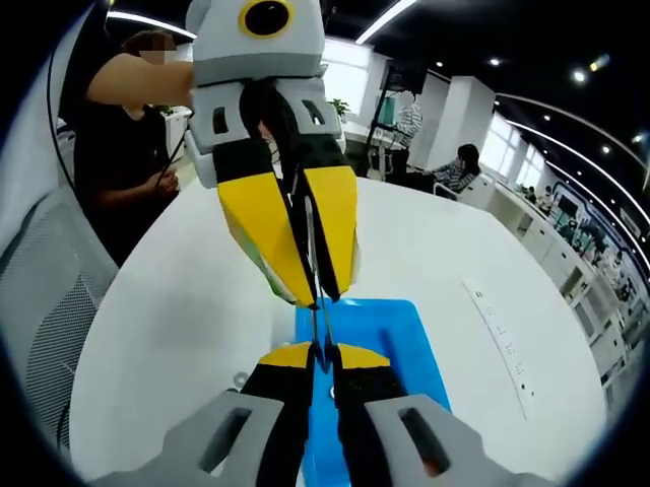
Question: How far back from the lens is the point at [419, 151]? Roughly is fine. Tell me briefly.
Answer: It's roughly 3.9 meters from the lens.

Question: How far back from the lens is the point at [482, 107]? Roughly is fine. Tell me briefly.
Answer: It's roughly 2.5 meters from the lens.

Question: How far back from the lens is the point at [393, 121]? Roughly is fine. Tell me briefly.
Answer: It's roughly 1.4 meters from the lens.

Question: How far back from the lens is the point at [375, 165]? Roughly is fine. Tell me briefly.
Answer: It's roughly 2.2 meters from the lens.

